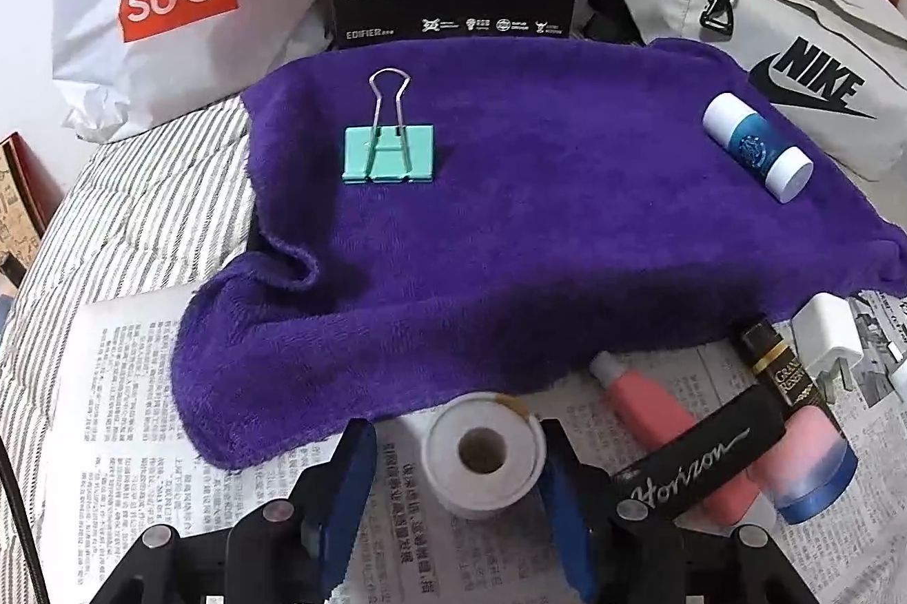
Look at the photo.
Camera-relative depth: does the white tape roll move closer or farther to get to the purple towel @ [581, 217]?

Farther.

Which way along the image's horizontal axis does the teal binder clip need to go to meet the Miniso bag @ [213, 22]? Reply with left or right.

Left.

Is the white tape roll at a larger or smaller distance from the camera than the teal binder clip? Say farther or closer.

Closer.

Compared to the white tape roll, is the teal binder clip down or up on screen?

Up.

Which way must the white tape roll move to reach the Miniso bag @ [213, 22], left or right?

Left.

